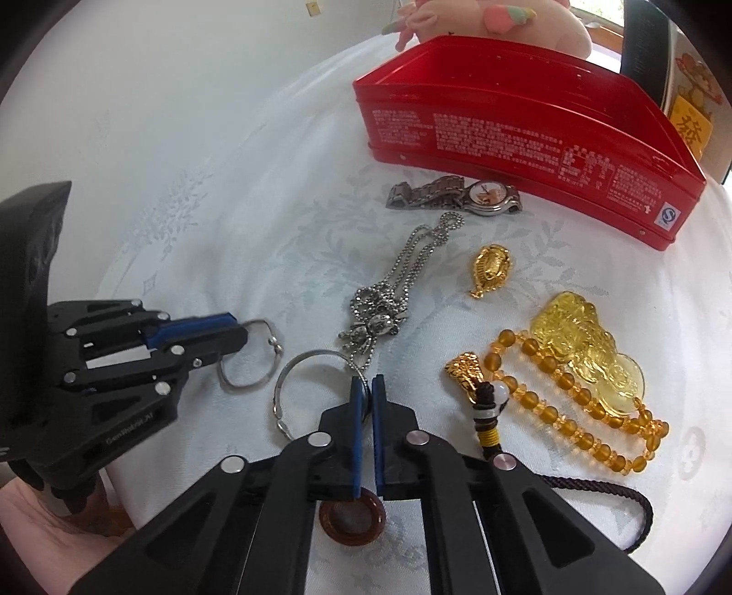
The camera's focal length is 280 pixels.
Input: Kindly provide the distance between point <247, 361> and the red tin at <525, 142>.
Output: 0.206 m
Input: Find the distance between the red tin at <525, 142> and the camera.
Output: 0.121 m
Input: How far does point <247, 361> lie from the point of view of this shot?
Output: 0.149 m
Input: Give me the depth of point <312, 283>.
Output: 0.161 m
